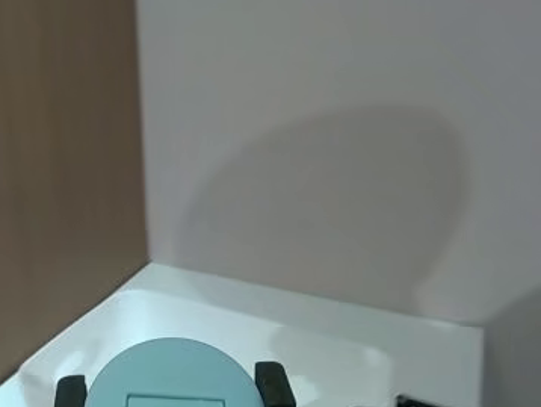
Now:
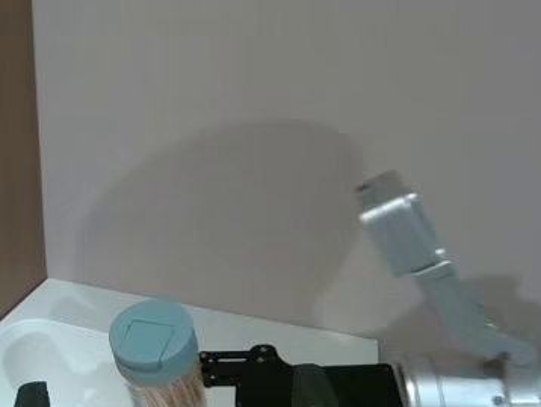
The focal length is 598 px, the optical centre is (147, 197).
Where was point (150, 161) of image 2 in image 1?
[247, 148]
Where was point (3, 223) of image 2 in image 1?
[109, 207]
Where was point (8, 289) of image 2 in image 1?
[112, 270]
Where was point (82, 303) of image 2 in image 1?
[181, 285]
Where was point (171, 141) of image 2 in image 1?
[268, 128]
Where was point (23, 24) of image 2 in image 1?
[128, 21]
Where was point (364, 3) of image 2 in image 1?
out of view
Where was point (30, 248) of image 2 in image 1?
[133, 233]
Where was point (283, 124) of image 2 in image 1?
[381, 109]
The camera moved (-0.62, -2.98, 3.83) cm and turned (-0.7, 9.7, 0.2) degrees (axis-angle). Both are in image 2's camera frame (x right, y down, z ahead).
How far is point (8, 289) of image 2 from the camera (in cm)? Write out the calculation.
Match in image 1: (112, 270)
Lens distortion: small
Without the rotation = (112, 270) rotated by (0.7, -9.7, -0.2) degrees = (9, 265)
Shift in y = 265 - 289 = -24 px
Pixels from centre = 265 - 197 = 68 px
Depth = (focal length · move down - pixels from centre · move ahead) / shift = (598 · (-2.98) - 68 · 3.83) / (-24) = (-1782.04 - 260.44) / (-24) = -2042.48 / (-24) = 85.1 cm
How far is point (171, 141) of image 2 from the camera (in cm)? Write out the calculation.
Match in image 1: (268, 128)
Lens distortion: small
Without the rotation = (268, 128) rotated by (0.7, -9.7, -0.2) degrees = (165, 122)
Shift in y = 122 - 141 = -19 px
Pixels from centre = 122 - 197 = -75 px
Depth = (focal length · move down - pixels from centre · move ahead) / shift = (598 · (-2.98) - (-75) · 3.83) / (-19) = (-1782.04 - (-287.25)) / (-19) = -1494.79 / (-19) = 78.7 cm
